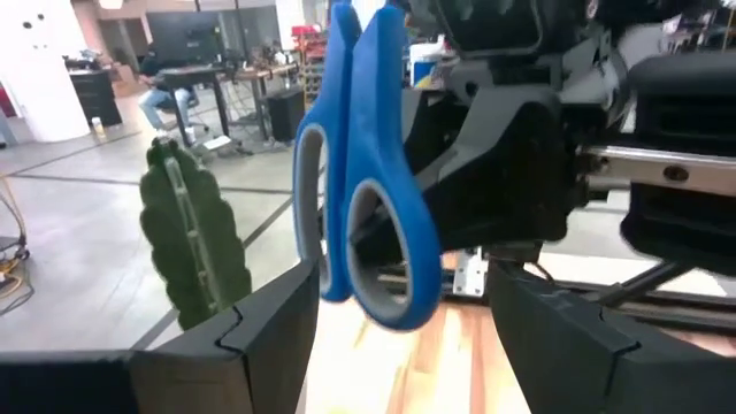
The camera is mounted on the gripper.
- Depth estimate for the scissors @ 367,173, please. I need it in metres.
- It's about 0.101 m away.
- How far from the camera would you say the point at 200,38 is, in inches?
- Its depth is about 137.3 in.
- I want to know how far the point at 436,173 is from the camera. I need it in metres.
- Around 0.121 m.
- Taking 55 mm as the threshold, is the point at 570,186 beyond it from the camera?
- yes
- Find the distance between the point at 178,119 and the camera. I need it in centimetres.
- That's 392.8 cm.
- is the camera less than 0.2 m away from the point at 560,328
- yes
